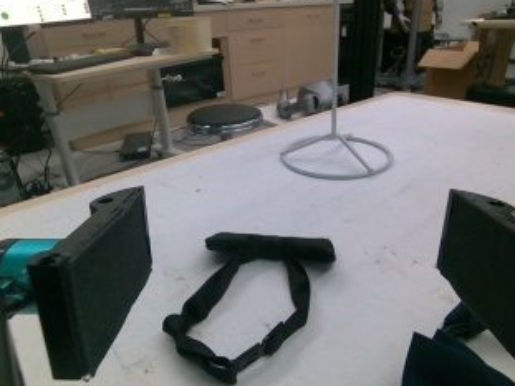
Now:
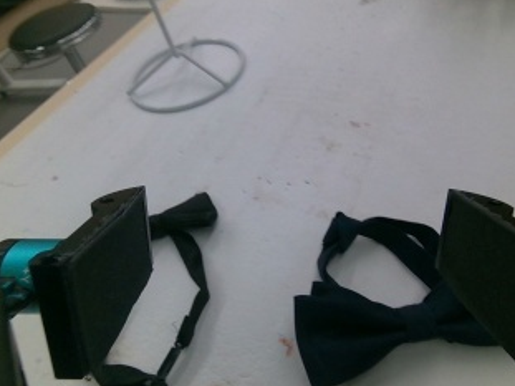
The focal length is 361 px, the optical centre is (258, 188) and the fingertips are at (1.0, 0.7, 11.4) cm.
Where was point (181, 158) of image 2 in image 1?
[312, 210]
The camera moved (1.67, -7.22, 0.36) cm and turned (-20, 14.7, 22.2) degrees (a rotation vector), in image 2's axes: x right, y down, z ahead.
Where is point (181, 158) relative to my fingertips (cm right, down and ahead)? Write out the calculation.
Same point in image 1: (312, 210)
Lens distortion: small
Corrected for the turn = (312, 210) rotated by (20, -14.7, -22.2) degrees = (200, 79)
Disparity in y = 79 - 158 = -79 px
Pixels from centre = 79 - 188 = -109 px
Depth = (focal length · move down - pixels from centre · move ahead) / disparity = (361 · (-7.22) - (-109) · 0.36) / (-79) = (-2606.42 - (-39.24)) / (-79) = -2567.18 / (-79) = 32.5 cm
Right of the camera = (x - centre x) · depth / focal length = (181 - 258) · 32.5 / 361 = -6.9 cm
Down from the camera = (y - centre y) · depth / focal length = (158 - 188) · 32.5 / 361 = -2.7 cm
Offset = (right, down, depth) - fingertips = (-6.9, -2.7, 32.5) - (1.0, 0.7, 11.4) = (-7.9, -3.4, 21.1) cm
Between the fingers? no
